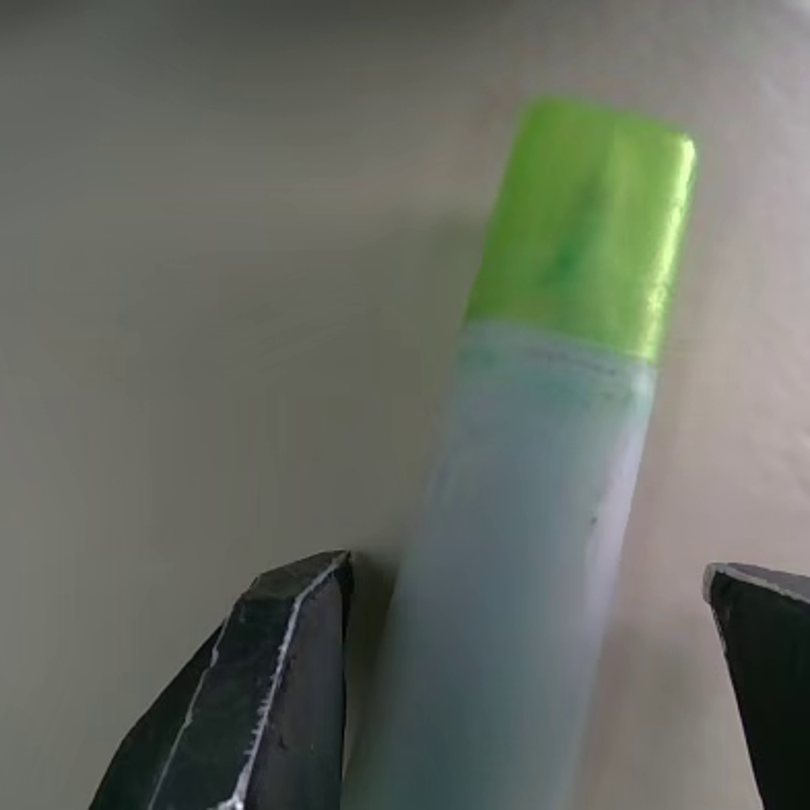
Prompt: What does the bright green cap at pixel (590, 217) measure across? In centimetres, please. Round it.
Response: approximately 2 cm

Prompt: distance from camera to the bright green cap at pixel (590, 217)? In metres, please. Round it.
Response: approximately 0.09 m

